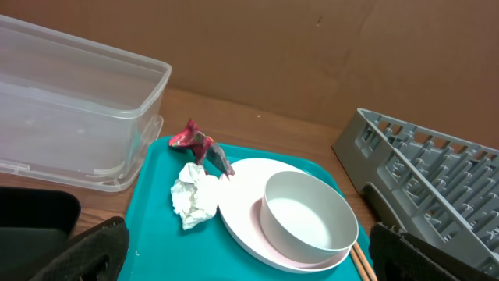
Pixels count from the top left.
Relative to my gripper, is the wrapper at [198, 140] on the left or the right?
Left
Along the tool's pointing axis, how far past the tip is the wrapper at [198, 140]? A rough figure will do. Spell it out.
Twenty-two centimetres
